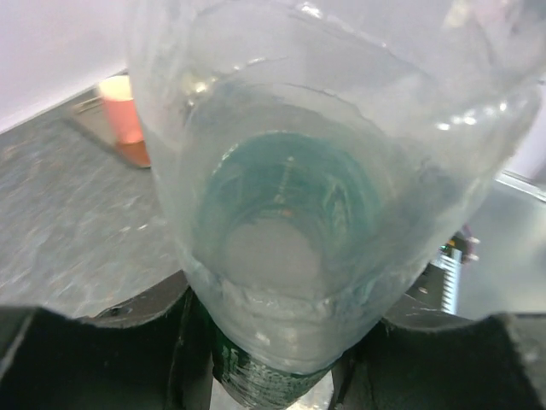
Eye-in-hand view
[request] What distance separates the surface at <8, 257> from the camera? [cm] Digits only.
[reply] 45
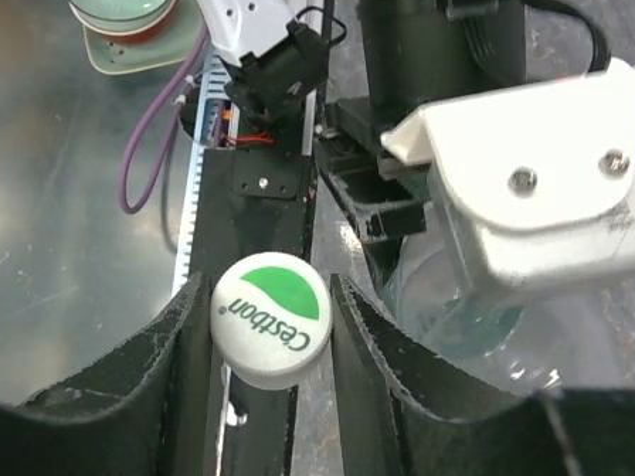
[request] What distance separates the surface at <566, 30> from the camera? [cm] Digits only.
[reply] 62
